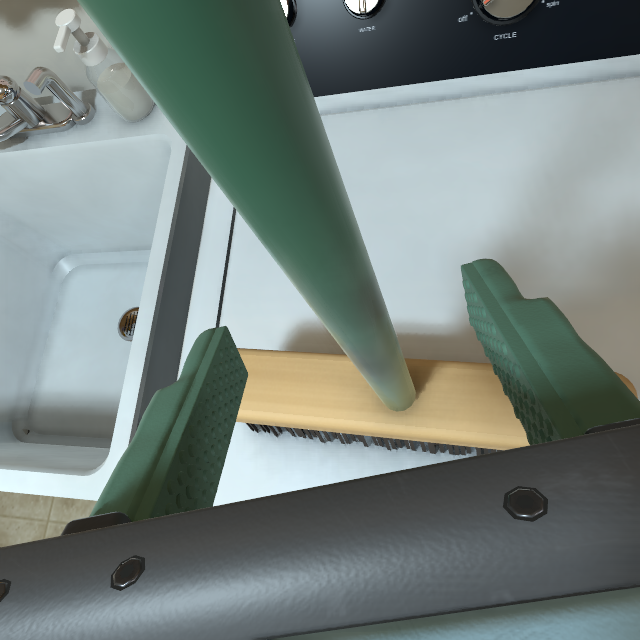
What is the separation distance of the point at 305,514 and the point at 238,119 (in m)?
0.053

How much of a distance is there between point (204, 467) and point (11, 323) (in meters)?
1.124

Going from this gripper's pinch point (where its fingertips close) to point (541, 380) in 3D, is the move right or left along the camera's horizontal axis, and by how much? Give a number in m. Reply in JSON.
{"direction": "right", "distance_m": 0.033}

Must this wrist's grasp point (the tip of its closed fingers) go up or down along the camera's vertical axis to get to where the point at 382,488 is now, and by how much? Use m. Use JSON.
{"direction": "down", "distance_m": 0.021}

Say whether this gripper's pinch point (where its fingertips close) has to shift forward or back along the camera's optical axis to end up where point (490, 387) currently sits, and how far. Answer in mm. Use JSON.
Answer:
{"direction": "forward", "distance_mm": 142}

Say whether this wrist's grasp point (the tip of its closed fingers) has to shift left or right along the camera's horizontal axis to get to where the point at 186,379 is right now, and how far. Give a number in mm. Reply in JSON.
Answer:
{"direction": "left", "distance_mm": 44}

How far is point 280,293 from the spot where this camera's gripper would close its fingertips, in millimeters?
317

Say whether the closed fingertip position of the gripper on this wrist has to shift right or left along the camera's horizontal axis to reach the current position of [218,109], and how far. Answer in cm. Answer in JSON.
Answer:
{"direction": "left", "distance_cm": 2.2}

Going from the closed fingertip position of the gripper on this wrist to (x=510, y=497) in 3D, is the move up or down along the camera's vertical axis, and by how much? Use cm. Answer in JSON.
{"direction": "down", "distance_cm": 2.0}

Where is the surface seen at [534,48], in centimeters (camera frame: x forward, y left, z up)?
(46.2, -20.4, 25.8)

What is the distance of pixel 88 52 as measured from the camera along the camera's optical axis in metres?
0.656

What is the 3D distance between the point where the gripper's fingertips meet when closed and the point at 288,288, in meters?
0.316

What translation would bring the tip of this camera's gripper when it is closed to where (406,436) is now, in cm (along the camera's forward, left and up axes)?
(15.0, -4.5, -7.2)

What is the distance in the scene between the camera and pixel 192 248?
0.780 metres

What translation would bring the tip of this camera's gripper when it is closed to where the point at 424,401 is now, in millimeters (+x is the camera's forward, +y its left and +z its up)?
(149, -56, -50)

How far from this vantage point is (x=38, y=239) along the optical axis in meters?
1.084

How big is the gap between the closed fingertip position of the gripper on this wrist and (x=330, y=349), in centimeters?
28.3

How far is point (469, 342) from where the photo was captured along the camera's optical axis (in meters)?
0.406

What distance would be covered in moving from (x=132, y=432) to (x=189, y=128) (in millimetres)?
589

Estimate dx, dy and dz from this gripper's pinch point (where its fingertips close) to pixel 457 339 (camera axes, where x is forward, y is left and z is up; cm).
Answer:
(25.7, -10.7, -1.6)
